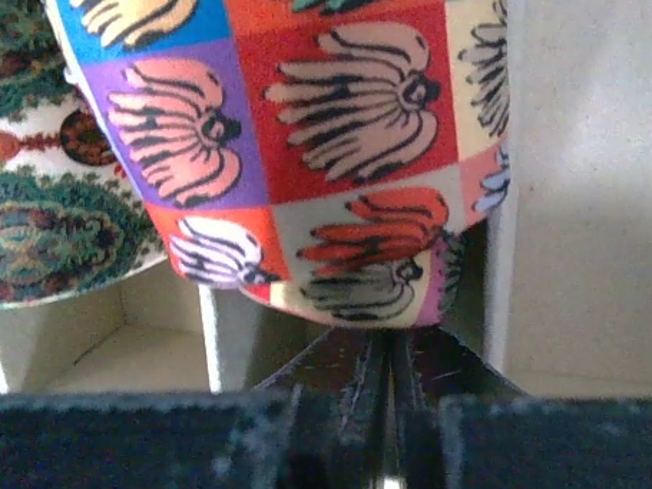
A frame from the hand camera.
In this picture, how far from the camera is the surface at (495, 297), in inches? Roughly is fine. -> 5
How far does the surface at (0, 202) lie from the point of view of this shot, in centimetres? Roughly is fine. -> 11
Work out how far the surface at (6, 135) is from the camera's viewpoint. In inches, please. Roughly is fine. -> 4
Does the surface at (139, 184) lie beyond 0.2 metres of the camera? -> no
